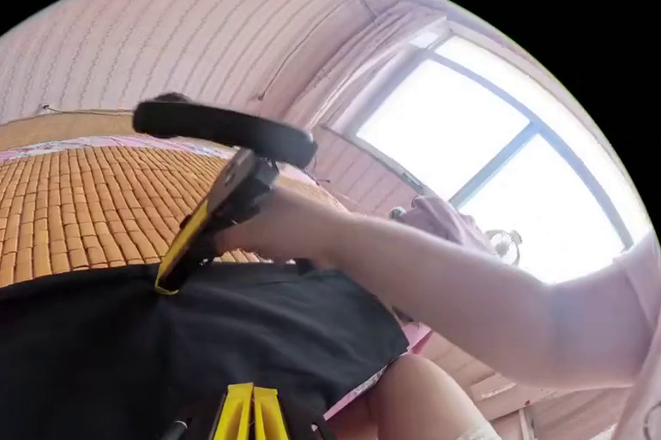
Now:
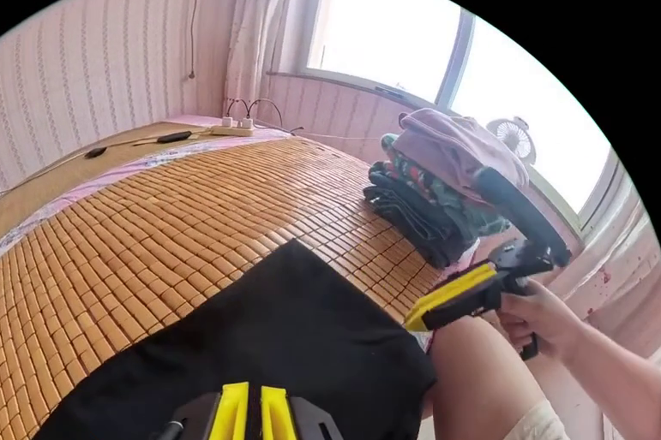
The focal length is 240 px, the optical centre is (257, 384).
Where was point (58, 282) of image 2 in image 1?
[87, 192]
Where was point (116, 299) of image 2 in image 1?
[137, 225]
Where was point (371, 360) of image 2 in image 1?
[341, 354]
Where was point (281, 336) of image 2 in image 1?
[275, 305]
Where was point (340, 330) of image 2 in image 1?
[321, 323]
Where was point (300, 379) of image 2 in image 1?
[284, 340]
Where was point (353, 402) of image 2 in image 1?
[323, 377]
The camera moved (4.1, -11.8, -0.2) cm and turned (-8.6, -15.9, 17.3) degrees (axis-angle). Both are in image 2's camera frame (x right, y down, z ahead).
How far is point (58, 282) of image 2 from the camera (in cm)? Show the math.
Match in image 1: (87, 192)
Lens distortion: too large to triangulate
Estimated depth ≈ 34.4 cm
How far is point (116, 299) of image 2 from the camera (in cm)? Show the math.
Match in image 1: (137, 225)
Lens distortion: too large to triangulate
Estimated depth ≈ 33.7 cm
